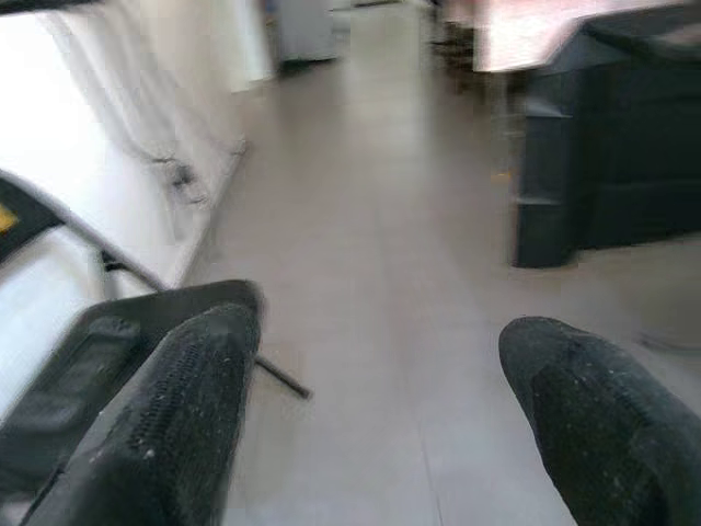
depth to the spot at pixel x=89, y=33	987 millimeters
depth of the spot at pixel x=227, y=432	76 millimeters
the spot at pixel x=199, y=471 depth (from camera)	66 millimeters
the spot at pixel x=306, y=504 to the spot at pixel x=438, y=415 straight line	322 millimeters
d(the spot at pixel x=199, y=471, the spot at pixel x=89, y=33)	1226 millimeters
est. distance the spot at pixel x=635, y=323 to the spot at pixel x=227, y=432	1185 millimeters
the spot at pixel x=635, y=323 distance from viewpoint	1030 millimeters
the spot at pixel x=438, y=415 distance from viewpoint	940 millimeters
